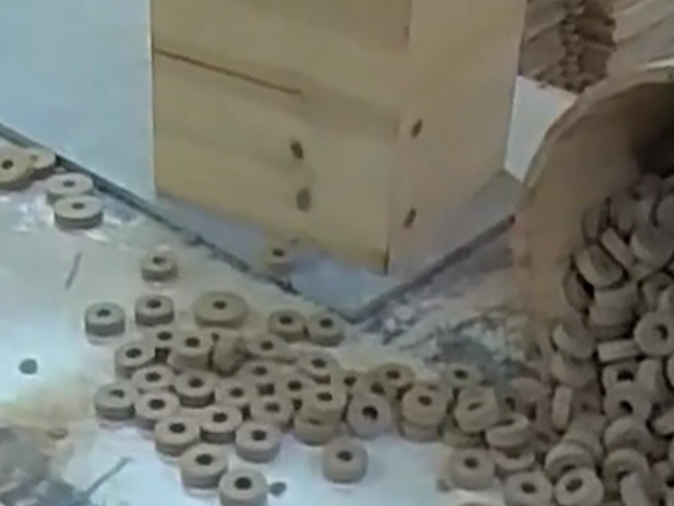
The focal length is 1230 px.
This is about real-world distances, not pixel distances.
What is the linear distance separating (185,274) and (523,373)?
243 millimetres

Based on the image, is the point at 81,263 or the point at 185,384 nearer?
the point at 185,384

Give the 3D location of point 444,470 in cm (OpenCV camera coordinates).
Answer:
(5.9, 11.8, 67.5)

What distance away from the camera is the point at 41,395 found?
2.350ft

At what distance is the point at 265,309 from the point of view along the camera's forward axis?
796 millimetres

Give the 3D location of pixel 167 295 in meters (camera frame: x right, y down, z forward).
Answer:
(-0.110, 0.027, 0.803)

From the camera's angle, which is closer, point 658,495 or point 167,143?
point 658,495

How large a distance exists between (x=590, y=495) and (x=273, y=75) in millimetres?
350

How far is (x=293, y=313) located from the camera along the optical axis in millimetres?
791

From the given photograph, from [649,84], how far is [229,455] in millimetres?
296

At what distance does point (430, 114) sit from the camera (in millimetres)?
806

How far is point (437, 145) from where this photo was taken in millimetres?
835

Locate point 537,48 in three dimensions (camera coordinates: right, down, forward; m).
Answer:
(0.317, -0.323, 1.913)

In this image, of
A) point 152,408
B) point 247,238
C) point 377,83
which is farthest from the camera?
point 247,238

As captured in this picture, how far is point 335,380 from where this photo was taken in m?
0.724

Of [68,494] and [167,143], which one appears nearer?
[68,494]

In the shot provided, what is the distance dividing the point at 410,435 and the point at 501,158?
323 millimetres

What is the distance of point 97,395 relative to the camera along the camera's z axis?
71.3cm

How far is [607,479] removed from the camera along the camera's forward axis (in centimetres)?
65.4

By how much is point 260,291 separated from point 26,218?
0.199 metres

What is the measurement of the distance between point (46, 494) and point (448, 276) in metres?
0.318

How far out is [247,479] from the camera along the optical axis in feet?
2.155

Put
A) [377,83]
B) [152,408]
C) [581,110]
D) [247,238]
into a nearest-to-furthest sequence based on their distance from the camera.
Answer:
[581,110], [152,408], [377,83], [247,238]
